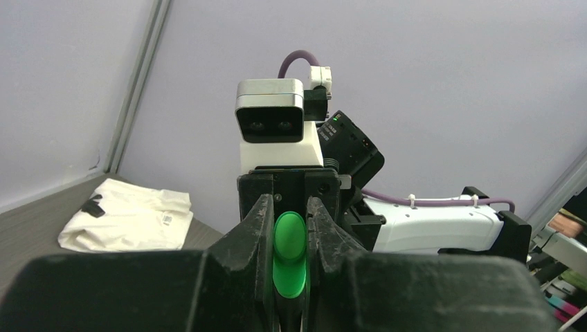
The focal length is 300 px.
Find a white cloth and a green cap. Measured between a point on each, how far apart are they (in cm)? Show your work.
White cloth: pixel (143, 224), depth ~ 67.6 cm
Green cap: pixel (290, 241), depth ~ 12.2 cm
Offset across the image ~ 35.3 cm
Depth offset = 67.6 - 12.2 = 55.4 cm
Distance = sqrt(offset across the image**2 + depth offset**2) = sqrt(35.3**2 + 55.4**2) = 65.7 cm
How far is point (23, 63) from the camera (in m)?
0.495
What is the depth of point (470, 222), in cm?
35.2
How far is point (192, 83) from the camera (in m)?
0.763
